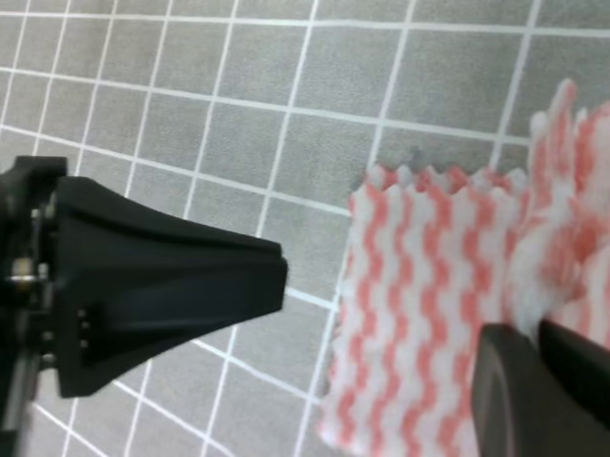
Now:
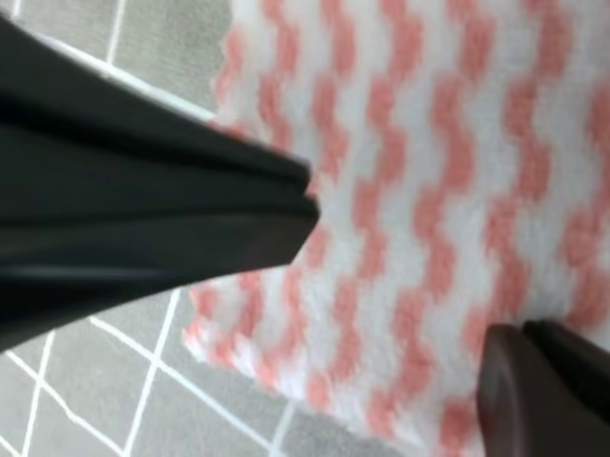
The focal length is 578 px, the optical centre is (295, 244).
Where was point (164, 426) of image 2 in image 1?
out of view
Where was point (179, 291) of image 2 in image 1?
[305, 422]
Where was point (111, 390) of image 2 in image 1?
out of view
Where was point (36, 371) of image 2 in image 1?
out of view
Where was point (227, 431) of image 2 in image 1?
out of view
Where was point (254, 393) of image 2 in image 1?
out of view
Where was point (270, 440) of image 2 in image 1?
out of view
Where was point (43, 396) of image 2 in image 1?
out of view
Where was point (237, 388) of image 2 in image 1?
out of view
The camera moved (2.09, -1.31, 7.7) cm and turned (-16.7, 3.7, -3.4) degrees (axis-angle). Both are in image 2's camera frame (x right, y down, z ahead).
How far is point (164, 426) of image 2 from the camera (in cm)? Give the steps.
In image 1: out of view, so can't triangulate
Estimated depth ≈ 18.4 cm
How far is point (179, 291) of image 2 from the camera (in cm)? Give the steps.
In image 1: (305, 422)
Lens distortion: small
Without the rotation = (305, 422) rotated by (16.7, -3.7, 3.4) degrees = (263, 248)
Disparity in x = 263 - 179 = 84 px
Pixels from centre = 263 - 295 = -32 px
Depth = (focal length · move right - pixels from centre · move ahead) / disparity = (578 · 2.09 - (-32) · 7.7) / 84 = (1208.02 - (-246.4)) / 84 = 1454.42 / 84 = 17.3 cm
